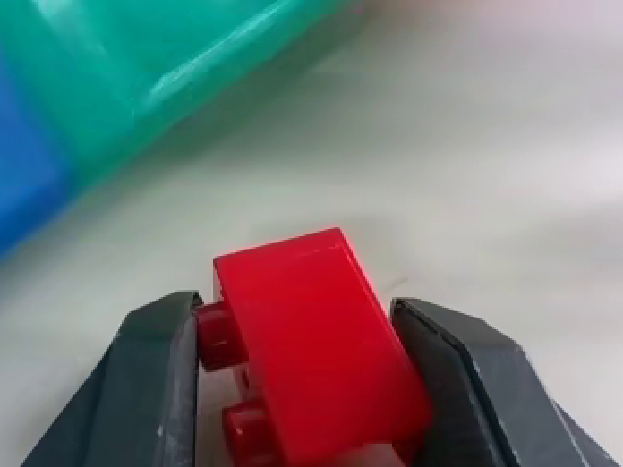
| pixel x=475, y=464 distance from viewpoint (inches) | 2.6 |
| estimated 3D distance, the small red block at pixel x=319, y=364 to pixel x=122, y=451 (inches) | 1.1 |
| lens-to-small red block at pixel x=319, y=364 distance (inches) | 3.3 |
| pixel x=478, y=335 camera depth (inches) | 3.2 |
